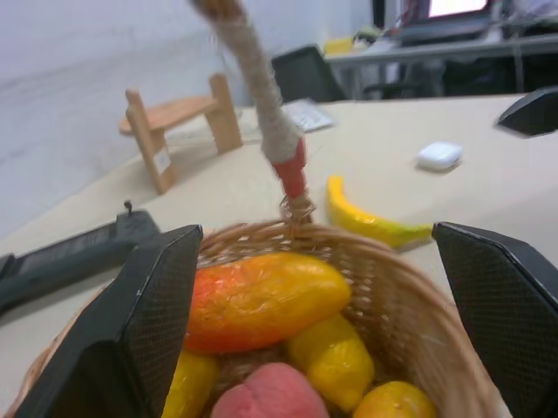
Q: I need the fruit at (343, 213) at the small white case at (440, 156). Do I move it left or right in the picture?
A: right
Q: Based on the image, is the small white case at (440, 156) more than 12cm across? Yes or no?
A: No.
